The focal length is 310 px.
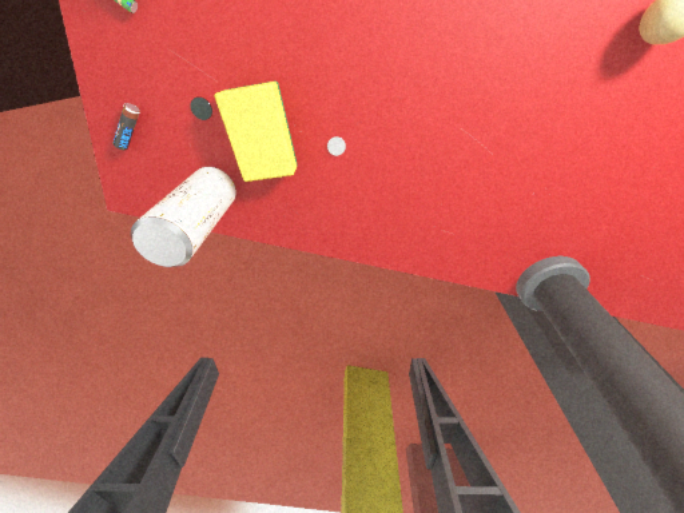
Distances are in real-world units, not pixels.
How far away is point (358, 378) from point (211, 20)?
74.32 inches

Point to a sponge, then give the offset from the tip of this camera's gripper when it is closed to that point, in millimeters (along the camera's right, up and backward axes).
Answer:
[258,130], offset (-74, 168, -197)

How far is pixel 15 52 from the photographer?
58.7cm

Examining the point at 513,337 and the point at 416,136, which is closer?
the point at 416,136

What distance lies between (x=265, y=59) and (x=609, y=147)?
1.252 ft

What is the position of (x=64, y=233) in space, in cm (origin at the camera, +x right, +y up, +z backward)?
(-129.6, 10.9, -143.1)

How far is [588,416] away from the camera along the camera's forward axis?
0.79 m

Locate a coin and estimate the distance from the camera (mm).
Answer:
[335, 146], 345 mm

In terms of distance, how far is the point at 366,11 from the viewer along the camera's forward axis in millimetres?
277

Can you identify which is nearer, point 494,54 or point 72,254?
point 494,54

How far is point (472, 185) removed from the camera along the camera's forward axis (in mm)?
369

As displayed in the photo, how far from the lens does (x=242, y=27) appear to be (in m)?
0.29

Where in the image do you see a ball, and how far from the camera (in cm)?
(663, 22), 25.1 cm

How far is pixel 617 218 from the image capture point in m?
0.39

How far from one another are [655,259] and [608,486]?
63.5 centimetres

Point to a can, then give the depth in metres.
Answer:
[183,218], 0.272 metres

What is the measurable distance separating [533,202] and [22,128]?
170.4cm

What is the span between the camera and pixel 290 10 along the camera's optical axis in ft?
0.91

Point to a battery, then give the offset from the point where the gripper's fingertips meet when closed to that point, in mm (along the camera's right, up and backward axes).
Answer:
(126,126), offset (-220, 180, -214)

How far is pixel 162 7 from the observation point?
11.01 inches

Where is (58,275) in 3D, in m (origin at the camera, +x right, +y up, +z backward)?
(-1.469, -0.100, -1.584)

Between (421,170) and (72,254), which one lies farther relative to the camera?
(72,254)
